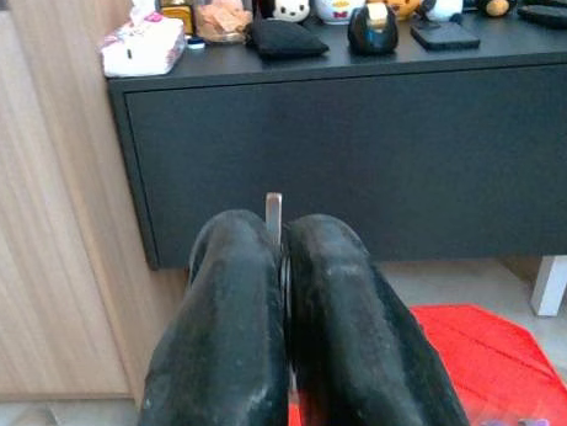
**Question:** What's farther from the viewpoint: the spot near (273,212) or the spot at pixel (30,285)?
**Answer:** spot at pixel (30,285)

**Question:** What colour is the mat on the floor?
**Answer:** The mat on the floor is red.

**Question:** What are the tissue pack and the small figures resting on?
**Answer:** They are resting on top of a dark cabinet.

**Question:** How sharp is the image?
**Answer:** Slightly soft and grainy

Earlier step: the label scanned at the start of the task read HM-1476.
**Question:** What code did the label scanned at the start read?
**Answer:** HM-1476

